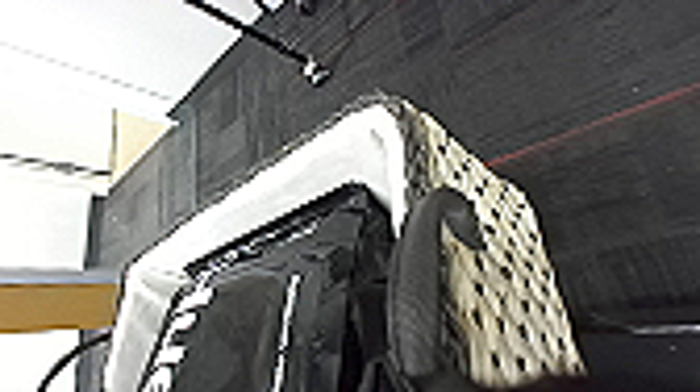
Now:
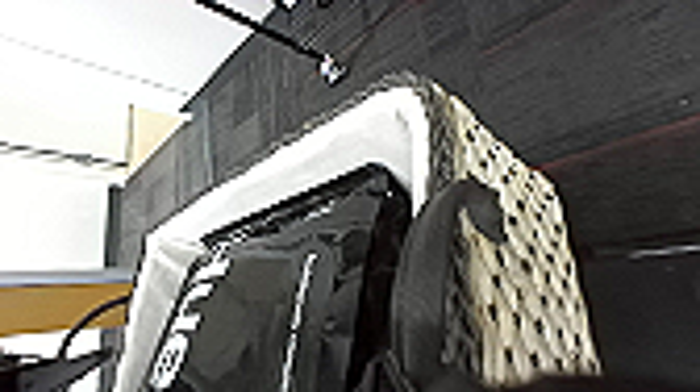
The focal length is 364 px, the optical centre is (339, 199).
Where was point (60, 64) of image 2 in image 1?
[45, 67]
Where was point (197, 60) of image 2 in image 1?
[184, 65]
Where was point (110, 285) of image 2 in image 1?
[88, 285]
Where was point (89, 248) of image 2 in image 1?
[68, 257]
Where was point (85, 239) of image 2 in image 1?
[64, 249]
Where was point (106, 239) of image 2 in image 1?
[86, 250]
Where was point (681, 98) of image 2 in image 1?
[633, 85]
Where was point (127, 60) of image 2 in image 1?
[113, 64]
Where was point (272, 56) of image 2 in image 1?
[258, 60]
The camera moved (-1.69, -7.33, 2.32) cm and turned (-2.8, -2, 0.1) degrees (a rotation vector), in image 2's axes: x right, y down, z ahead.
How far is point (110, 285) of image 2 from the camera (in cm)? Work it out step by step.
In image 1: (88, 285)
Lens distortion: small
With the camera's turn undone = (88, 285) rotated by (2.8, 2, -0.1) degrees = (109, 265)
Shift in y = 265 - 285 = -20 px
Pixels from centre = 265 - 199 = 66 px
Depth = (focal length · move down - pixels from centre · move ahead) / shift = (364 · (-7.33) - 66 · 2.32) / (-20) = (-2668.12 - 153.12) / (-20) = -2821.24 / (-20) = 141.1 cm
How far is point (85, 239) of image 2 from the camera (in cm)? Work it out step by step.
In image 1: (64, 249)
Lens distortion: small
With the camera's turn undone = (64, 249) rotated by (2.8, 2, -0.1) degrees = (85, 230)
Shift in y = 230 - 239 = -9 px, too small to triangulate
Depth ≈ 292.7 cm
